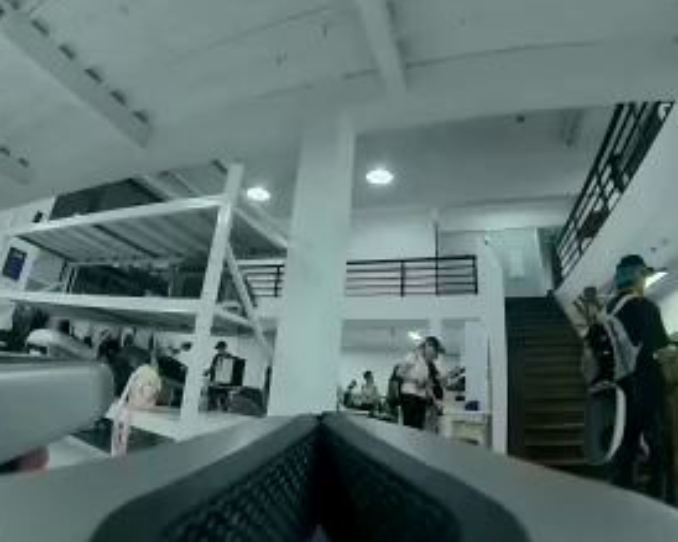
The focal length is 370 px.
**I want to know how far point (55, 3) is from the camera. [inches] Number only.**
57.2

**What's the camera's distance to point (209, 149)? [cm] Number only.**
236.4

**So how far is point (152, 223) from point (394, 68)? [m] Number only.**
1.422

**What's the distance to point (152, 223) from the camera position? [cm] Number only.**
162.2

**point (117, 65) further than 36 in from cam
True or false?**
True.

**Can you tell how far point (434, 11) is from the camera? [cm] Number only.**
153.6

